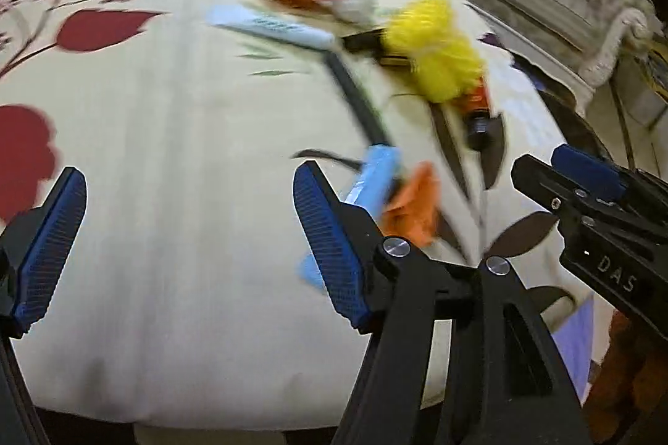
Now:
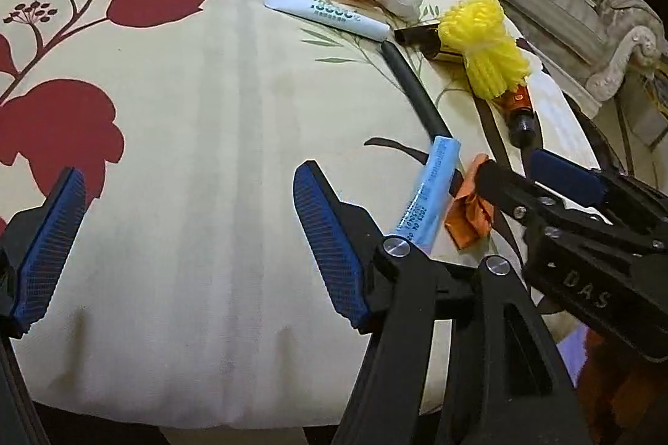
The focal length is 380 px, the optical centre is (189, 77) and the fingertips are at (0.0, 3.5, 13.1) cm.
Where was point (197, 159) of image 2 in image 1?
[127, 178]
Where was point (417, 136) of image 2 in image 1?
[353, 145]
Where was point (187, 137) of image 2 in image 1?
[119, 157]
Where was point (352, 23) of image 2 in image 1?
[293, 34]
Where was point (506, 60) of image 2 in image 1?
[456, 61]
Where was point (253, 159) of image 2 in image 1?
[182, 177]
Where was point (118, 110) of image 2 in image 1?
[59, 131]
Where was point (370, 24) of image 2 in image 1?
[311, 33]
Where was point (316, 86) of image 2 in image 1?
[252, 101]
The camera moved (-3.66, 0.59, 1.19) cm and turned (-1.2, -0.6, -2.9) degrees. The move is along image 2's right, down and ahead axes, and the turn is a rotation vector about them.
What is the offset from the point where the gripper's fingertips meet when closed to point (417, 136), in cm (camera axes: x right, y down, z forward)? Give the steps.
Same point in image 1: (353, 145)
Lens distortion: too large to triangulate
Depth ≈ 19.4 cm
Right of the camera ≈ 13.6 cm
Down from the camera ≈ 3.5 cm
From the fingertips = (right, down, depth) - fingertips = (13.6, 3.5, 19.4) - (0.0, 3.5, 13.1) = (13.6, 0.0, 6.3) cm
Between the fingers? no
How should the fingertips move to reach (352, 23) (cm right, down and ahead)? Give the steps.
Same point in image 1: (293, 34)
Lens distortion: too large to triangulate
Depth ≈ 25.3 cm
Right of the camera ≈ 11.8 cm
Down from the camera ≈ -3.9 cm
From the fingertips = (right, down, depth) - fingertips = (11.8, -3.9, 25.3) - (0.0, 3.5, 13.1) = (11.8, -7.4, 12.2) cm
Between the fingers? no
